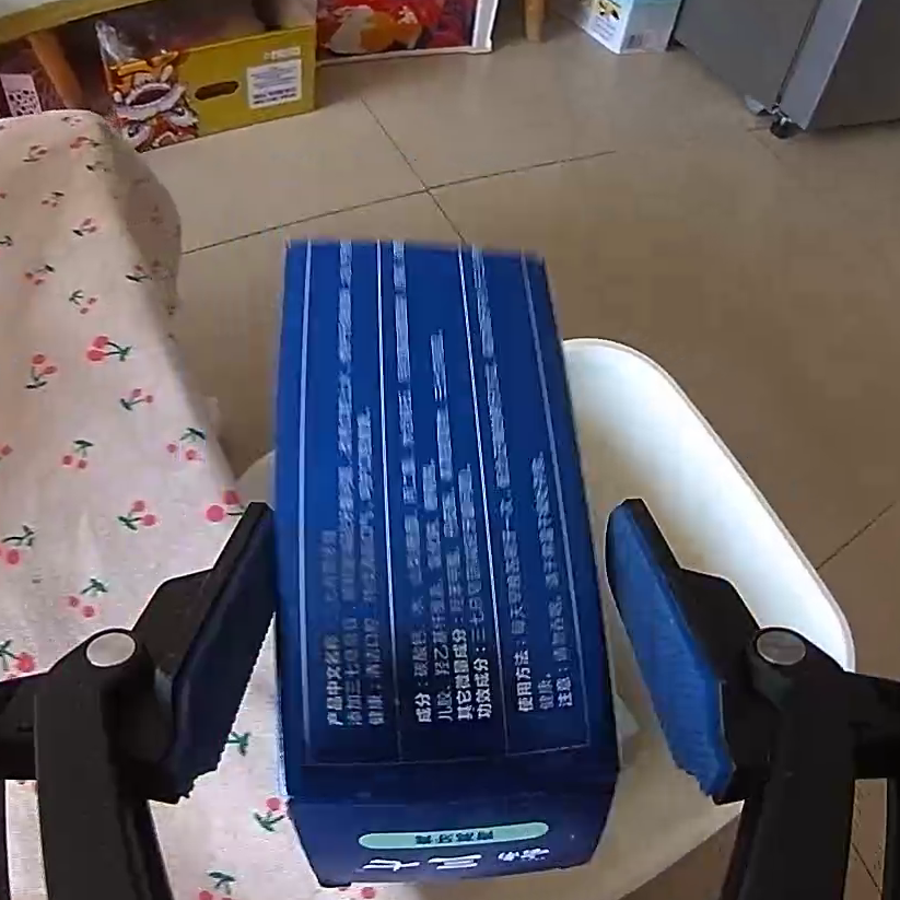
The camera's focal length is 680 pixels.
**Question:** Would the blue box @ [441, 535] make it through a 110 mm-wide passage? Reply YES or NO.
**Answer:** YES

**Question:** camera to the white bin @ [721, 492] distance pls
Reply in plain English.
**Answer:** The camera sees the white bin @ [721, 492] at a depth of 296 mm.

**Question:** At what distance from the camera does the blue box @ [441, 535] appear? Reply in plain English.
**Answer:** The depth of the blue box @ [441, 535] is 104 mm.

